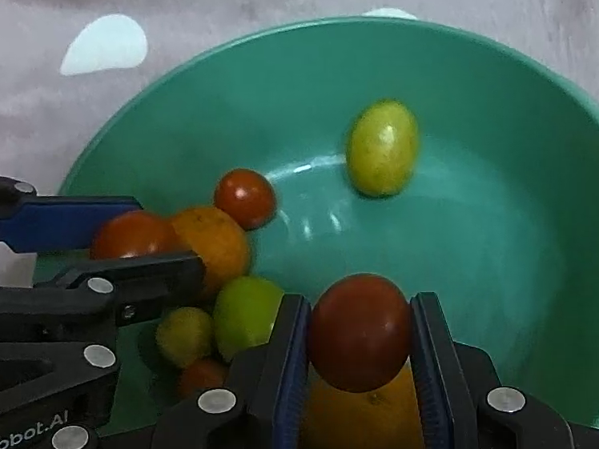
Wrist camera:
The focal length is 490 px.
Query: To pass between the green fruit at pixel <248, 302> and the yellow-green fruit at pixel <382, 154> without going around either, which side of the green fruit at pixel <248, 302> should the fingers skim past, right or left?
Result: Right.
Query: Tap the yellow-green fruit at pixel <382, 154> on its right side, camera view. Does the yellow-green fruit at pixel <382, 154> end up closer or farther, relative to the green fruit at pixel <248, 302>?
Result: Closer.
Query: If this image were displayed normally, would the part of the green bowl at pixel <528, 211> show up on the left or right half?
Result: Right.
